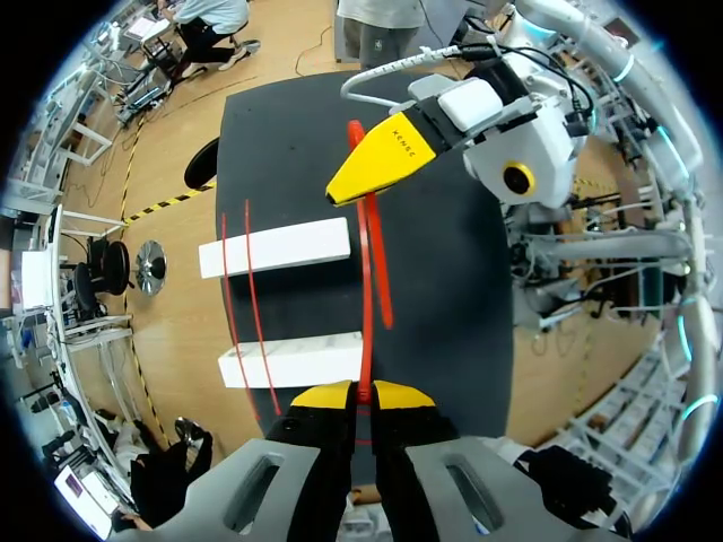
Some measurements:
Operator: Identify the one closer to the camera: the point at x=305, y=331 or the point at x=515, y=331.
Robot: The point at x=305, y=331.
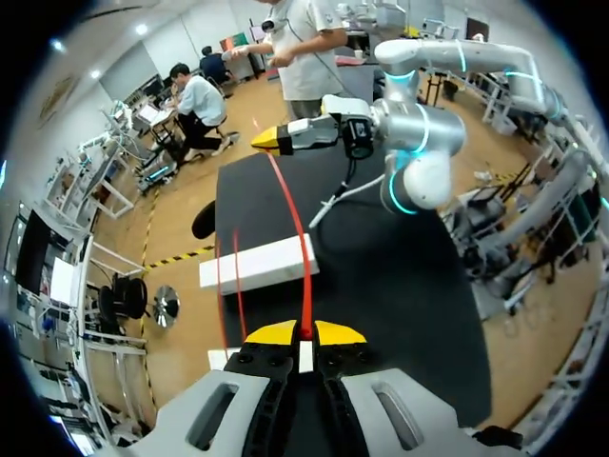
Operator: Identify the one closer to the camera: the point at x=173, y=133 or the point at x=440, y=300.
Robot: The point at x=440, y=300.
